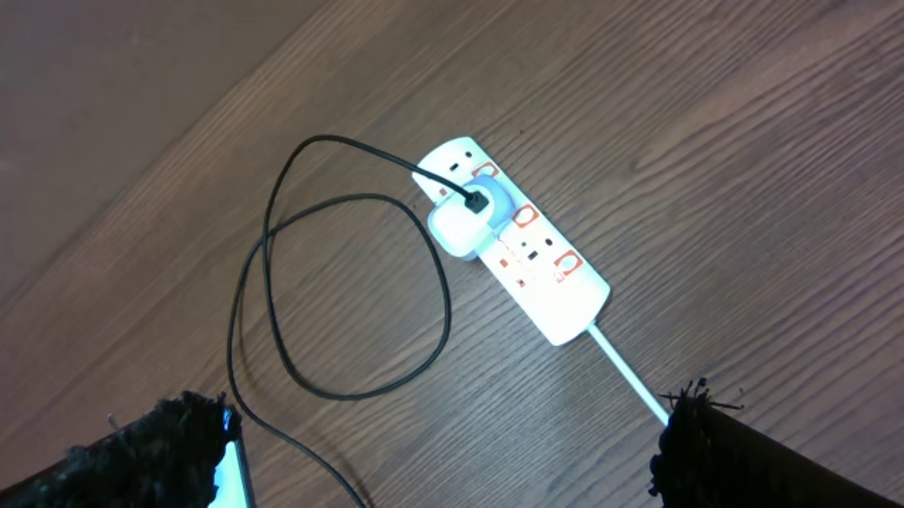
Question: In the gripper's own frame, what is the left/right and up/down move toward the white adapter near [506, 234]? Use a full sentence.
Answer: To center the white adapter near [506, 234] on the tool axis, the gripper moves 48 mm to the right and 78 mm down.

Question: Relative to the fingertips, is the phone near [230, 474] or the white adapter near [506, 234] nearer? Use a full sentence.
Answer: Out of the phone near [230, 474] and the white adapter near [506, 234], the TCP is closer to the white adapter.

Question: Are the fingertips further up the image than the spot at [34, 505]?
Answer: Yes.

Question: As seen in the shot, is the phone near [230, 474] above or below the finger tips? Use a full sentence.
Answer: In the shot, the phone near [230, 474] is below the finger tips.

